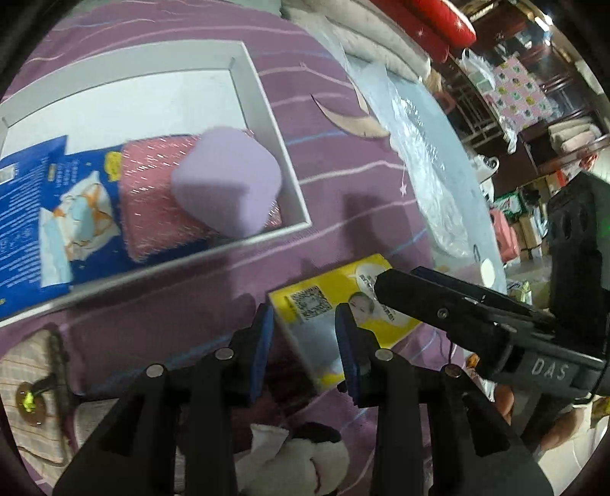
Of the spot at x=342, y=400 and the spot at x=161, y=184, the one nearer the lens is the spot at x=161, y=184.
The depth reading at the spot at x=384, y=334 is 14 cm.
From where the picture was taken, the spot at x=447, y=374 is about 6 cm away.
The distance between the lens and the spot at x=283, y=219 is 15 cm.
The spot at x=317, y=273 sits 18 cm from the camera.
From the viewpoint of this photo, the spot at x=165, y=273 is 12 cm away.
